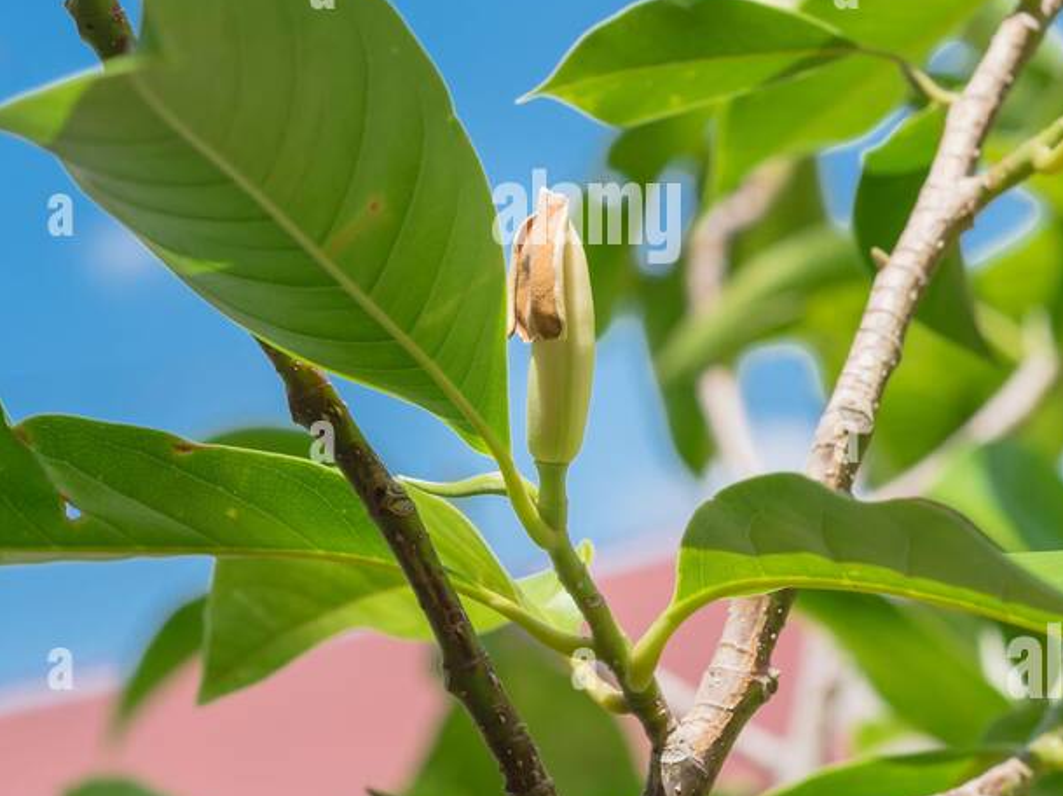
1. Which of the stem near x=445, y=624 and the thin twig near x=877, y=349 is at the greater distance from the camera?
thin twig
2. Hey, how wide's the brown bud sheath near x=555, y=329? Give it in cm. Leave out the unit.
1.1
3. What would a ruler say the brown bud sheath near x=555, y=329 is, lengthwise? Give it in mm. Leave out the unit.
36
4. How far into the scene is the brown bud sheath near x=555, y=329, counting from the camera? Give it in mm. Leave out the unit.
383
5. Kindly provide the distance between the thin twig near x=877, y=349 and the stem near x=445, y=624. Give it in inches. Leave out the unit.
4.2
